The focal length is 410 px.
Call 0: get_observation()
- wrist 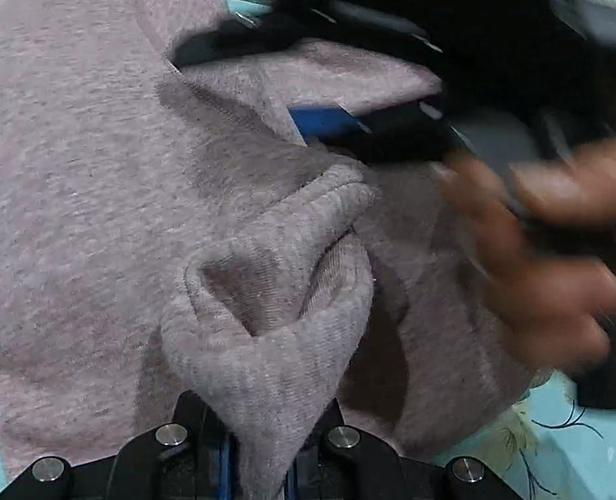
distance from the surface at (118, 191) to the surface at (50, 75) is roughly 2.6 in
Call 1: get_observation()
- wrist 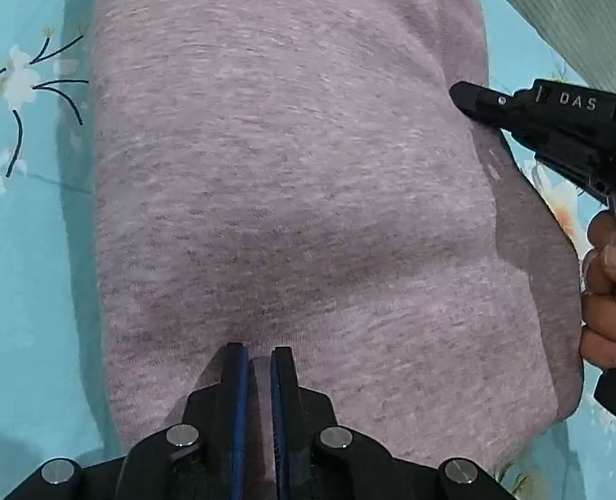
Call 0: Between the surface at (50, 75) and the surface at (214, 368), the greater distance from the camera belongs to the surface at (50, 75).
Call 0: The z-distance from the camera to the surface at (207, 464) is 2.7 in.
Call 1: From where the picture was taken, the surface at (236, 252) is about 4.3 in away.
